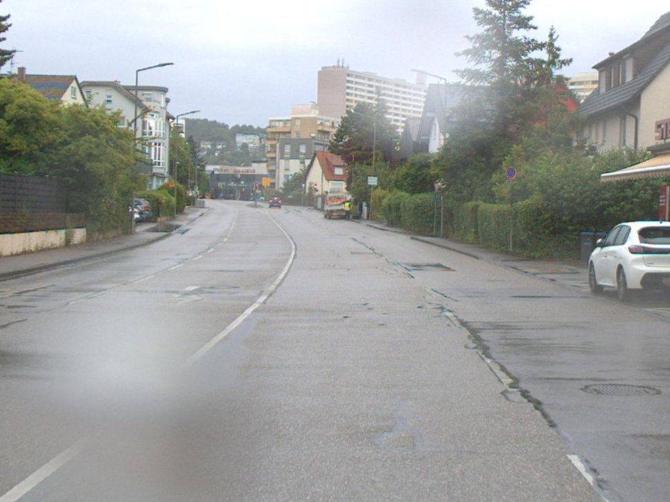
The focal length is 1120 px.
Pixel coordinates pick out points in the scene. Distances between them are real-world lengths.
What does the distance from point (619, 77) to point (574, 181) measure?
1226cm

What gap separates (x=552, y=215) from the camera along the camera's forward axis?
125ft

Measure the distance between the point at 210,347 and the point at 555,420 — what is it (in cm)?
597

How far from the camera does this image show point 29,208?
39.1 m

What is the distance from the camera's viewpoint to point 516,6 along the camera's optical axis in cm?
5632

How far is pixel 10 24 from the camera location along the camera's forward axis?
2272 inches

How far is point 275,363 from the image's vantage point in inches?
466

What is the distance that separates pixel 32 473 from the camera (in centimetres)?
676

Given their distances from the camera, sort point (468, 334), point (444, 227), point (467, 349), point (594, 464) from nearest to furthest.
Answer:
1. point (594, 464)
2. point (467, 349)
3. point (468, 334)
4. point (444, 227)

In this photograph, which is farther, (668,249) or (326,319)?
(668,249)

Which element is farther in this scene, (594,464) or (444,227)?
(444,227)

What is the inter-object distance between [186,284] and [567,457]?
17.9 meters

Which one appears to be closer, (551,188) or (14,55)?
(551,188)

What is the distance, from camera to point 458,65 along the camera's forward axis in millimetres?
57194

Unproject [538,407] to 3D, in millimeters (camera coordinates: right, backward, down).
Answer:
(1686, -9254, 1230)

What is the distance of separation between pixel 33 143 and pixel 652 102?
968 inches

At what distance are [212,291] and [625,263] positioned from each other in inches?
315

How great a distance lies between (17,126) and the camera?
45.7 metres

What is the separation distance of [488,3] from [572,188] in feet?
71.5

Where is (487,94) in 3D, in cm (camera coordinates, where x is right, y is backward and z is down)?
(809, -5901, -789)

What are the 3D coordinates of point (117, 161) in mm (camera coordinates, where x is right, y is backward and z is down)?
(-8789, -46052, -3477)

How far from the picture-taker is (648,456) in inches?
285

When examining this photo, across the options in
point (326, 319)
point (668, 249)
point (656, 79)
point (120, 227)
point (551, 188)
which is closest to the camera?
point (326, 319)
